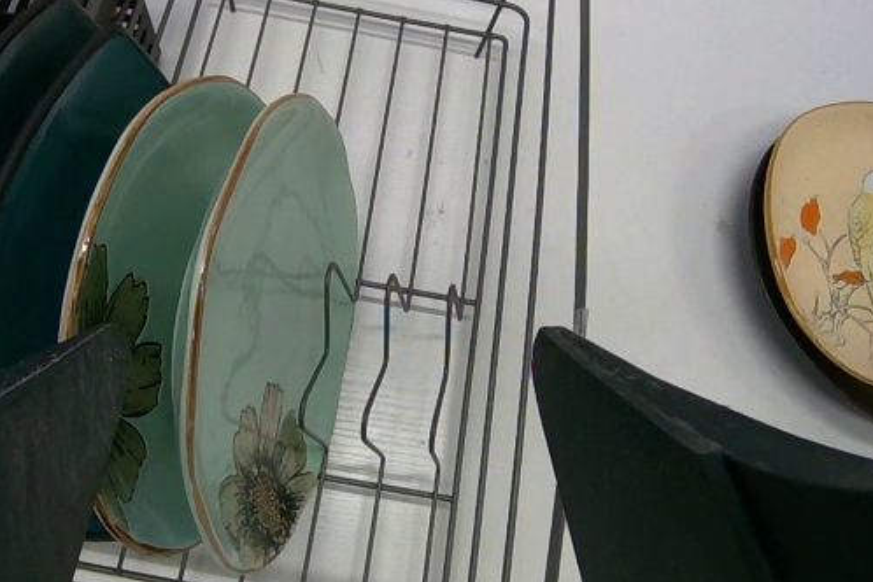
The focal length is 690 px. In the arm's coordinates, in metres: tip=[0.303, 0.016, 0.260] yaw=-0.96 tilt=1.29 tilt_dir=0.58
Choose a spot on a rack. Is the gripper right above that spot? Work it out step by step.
Rack: at (423, 39)
Going straight down, the gripper lands at: (305, 451)
Gap right in the image ≈ 0.075 m
Gap up in the image ≈ 0.289 m
Image right, in the arm's axes = (cos(yaw), sin(yaw)) = (cos(-0.96), sin(-0.96)) = (0.574, -0.819)
Image up, in the arm's axes = (-sin(yaw), cos(yaw)) = (0.819, 0.574)
Move = gap right * image right + gap up * image up = 0.075 * (0.574, -0.819) + 0.289 * (0.819, 0.574) = (0.280, 0.104) m
Target = tip + move = (0.303, 0.016) + (0.280, 0.104) = (0.583, 0.120) m
Length of the move = sqrt(0.280^2 + 0.104^2) = 0.299 m
Lined up (within 0.02 m)? 0.299 >= 0.02, so no
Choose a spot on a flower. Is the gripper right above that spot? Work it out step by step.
Flower: at (263, 496)
Going straight down, the gripper lands at: (305, 451)
Gap right in the image ≈ -0.017 m
Gap up in the image ≈ -0.022 m
Image right, in the arm's axes = (cos(yaw), sin(yaw)) = (cos(-0.96), sin(-0.96)) = (0.574, -0.819)
Image up, in the arm's axes = (-sin(yaw), cos(yaw)) = (0.819, 0.574)
Move = gap right * image right + gap up * image up = -0.017 * (0.574, -0.819) + (-0.022) * (0.819, 0.574) = (-0.028, 0.001) m
Target = tip + move = (0.303, 0.016) + (-0.028, 0.001) = (0.275, 0.017) m
Length of the move = sqrt((-0.028)^2 + 0.001^2) = 0.028 m
Lined up (within 0.02 m)? 0.028 >= 0.02, so no
